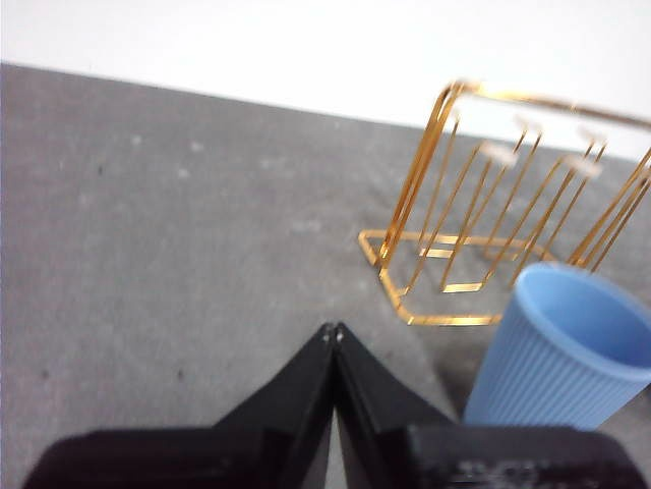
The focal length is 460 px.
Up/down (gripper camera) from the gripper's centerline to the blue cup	down
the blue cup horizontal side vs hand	right
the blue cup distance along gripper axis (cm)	7.2
